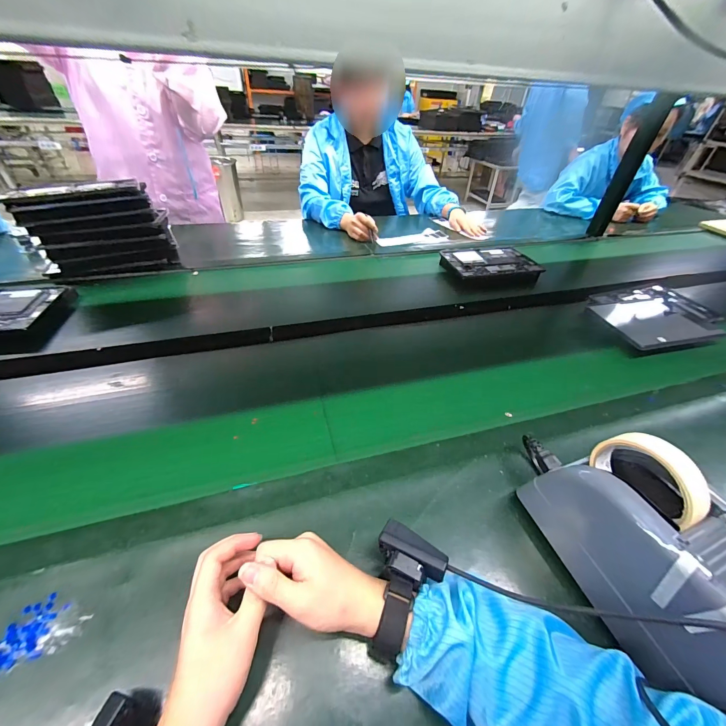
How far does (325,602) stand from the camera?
0.903ft

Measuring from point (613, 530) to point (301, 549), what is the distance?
12.02 inches

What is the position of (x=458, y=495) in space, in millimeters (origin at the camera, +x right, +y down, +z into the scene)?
(128, 177, 425)

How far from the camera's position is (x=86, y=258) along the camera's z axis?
29.66 inches

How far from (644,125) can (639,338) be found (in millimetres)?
694

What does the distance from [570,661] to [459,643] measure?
3.39 inches

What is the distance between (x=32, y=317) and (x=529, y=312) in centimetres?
106.1

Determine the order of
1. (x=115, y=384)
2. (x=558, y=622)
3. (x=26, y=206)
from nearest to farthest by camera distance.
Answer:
1. (x=558, y=622)
2. (x=115, y=384)
3. (x=26, y=206)

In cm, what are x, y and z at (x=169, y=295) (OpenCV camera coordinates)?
(-47.6, -16.6, 78.4)

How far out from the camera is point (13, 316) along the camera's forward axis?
0.609 m

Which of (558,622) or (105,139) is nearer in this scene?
(558,622)

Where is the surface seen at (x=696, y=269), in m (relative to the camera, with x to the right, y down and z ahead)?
(1.288, -0.360, 1.231)

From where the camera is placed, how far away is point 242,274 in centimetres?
87.9

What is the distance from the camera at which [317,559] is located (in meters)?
0.289

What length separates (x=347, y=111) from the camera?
3.880 feet

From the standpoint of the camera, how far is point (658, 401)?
1.888 ft

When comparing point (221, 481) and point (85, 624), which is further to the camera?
point (221, 481)

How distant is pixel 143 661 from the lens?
0.295 meters

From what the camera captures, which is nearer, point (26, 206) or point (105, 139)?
point (26, 206)

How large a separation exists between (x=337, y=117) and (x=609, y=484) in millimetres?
1401

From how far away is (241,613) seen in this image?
0.264 meters

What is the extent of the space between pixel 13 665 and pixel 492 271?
1.037 m

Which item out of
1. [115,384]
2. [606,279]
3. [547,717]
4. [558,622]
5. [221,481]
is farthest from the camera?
[606,279]
